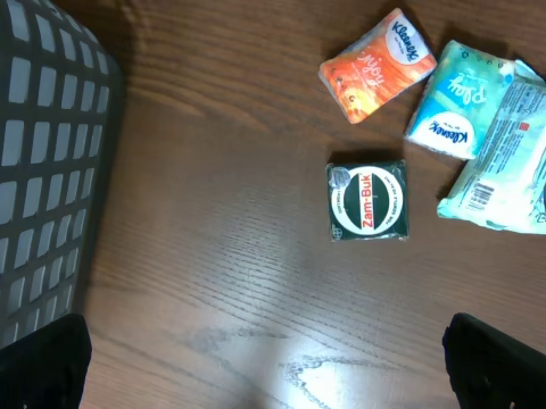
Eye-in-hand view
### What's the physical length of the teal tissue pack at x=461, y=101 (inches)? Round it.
~3 in

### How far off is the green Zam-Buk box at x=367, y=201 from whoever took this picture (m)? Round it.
~0.29 m

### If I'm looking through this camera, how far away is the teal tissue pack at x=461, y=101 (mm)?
~267 mm

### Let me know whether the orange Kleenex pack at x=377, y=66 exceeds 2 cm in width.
Yep

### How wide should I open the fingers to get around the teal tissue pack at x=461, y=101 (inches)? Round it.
~2 in

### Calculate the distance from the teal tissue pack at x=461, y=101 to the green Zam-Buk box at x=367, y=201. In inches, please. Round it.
~4 in

